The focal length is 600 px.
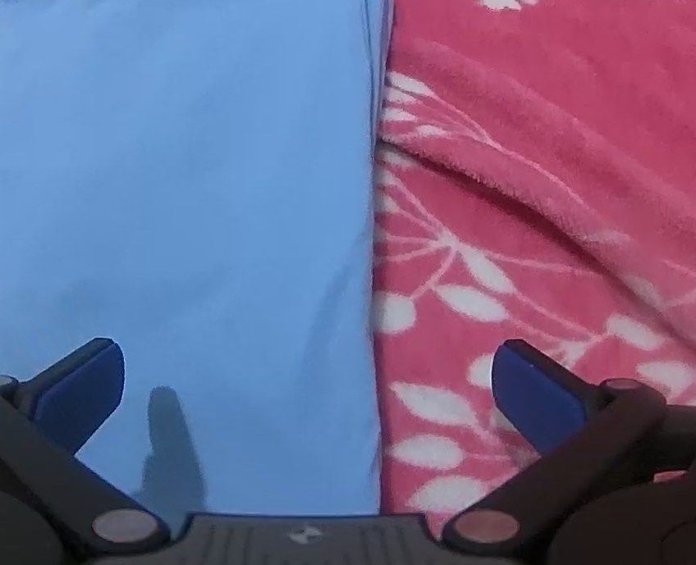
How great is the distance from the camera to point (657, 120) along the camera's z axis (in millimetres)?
195

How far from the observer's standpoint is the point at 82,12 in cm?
25.6

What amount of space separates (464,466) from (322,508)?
0.042 meters

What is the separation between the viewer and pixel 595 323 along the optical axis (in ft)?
0.584

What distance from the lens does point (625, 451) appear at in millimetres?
74

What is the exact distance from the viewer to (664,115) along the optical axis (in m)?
0.196

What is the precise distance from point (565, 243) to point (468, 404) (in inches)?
2.40

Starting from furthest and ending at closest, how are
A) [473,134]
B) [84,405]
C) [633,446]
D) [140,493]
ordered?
[473,134], [140,493], [84,405], [633,446]

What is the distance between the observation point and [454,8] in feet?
0.779

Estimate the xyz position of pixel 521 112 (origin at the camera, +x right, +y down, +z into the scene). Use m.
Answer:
(0.062, -0.058, 0.203)

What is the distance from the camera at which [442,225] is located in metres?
0.196

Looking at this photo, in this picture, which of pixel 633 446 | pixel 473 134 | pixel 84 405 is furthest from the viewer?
pixel 473 134

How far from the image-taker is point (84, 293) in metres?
0.187

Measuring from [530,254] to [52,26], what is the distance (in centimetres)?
24.4

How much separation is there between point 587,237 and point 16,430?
0.537 feet

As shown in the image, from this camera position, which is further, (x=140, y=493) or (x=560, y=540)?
(x=140, y=493)

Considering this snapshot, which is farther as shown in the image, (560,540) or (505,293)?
(505,293)

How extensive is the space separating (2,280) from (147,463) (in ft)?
0.298

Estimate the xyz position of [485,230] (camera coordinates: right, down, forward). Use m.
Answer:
(0.044, -0.016, 0.194)

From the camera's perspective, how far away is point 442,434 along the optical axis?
0.555 ft

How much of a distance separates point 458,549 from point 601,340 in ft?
0.439

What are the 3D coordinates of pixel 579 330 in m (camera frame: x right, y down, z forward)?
(0.070, 0.016, 0.178)
